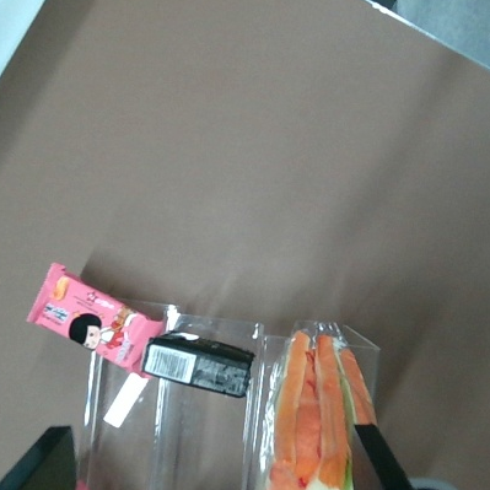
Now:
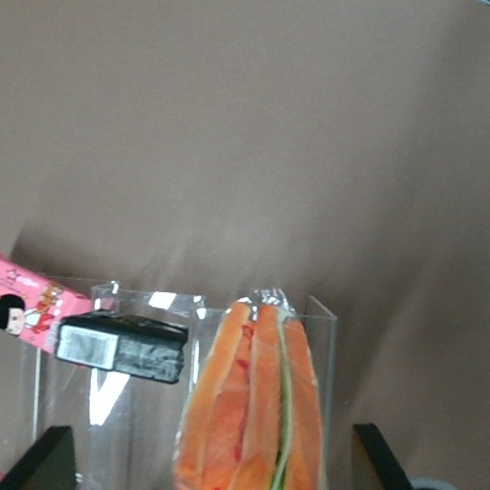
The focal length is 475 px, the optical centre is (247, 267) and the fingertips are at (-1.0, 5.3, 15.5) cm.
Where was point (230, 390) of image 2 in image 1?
[305, 403]
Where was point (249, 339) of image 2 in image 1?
[312, 363]
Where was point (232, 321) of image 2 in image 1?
[298, 348]
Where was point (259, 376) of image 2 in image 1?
[326, 393]
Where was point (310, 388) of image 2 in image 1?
[366, 405]
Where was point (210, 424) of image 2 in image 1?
[297, 428]
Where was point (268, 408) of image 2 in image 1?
[336, 419]
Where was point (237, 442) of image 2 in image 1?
[318, 443]
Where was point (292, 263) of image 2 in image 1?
[330, 294]
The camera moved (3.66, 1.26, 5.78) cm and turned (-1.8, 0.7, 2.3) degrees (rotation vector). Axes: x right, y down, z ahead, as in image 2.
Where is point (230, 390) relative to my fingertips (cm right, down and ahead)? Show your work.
Same point in image 1: (305, 403)
Lens distortion: small
Corrected for the turn = (305, 403) rotated by (1.8, -0.7, -2.3) degrees = (304, 385)
Shift in x = 304 - 230 = 74 px
Pixels from centre = 304 - 247 = 57 px
Depth = (focal length · move right - pixels from centre · move ahead) / shift = (475 · 3.66 - 57 · 5.78) / 74 = (1738.5 - 329.46) / 74 = 1409.04 / 74 = 19.0 cm
Right of the camera = (x - centre x) · depth / focal length = (230 - 247) · 19.0 / 475 = -0.7 cm
Down from the camera = (y - centre y) · depth / focal length = (390 - 267) · 19.0 / 475 = 4.9 cm
Offset = (right, down, depth) - fingertips = (-0.7, 4.9, 19.0) - (-1.0, 5.3, 15.5) = (0.3, -0.4, 3.5) cm
Between the fingers? no
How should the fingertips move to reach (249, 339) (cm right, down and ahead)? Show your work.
Same point in image 1: (312, 363)
Lens distortion: small
Corrected for the turn = (312, 363) rotated by (1.8, -0.7, -2.3) degrees = (309, 345)
Shift in x = 309 - 249 = 60 px
Pixels from centre = 309 - 247 = 62 px
Depth = (focal length · move right - pixels from centre · move ahead) / shift = (475 · 3.66 - 62 · 5.78) / 60 = (1738.5 - 358.36) / 60 = 1380.14 / 60 = 23.0 cm
Right of the camera = (x - centre x) · depth / focal length = (249 - 247) · 23.0 / 475 = 0.1 cm
Down from the camera = (y - centre y) · depth / focal length = (339 - 267) · 23.0 / 475 = 3.5 cm
Offset = (right, down, depth) - fingertips = (0.1, 3.5, 23.0) - (-1.0, 5.3, 15.5) = (1.1, -1.8, 7.5) cm
Between the fingers? no
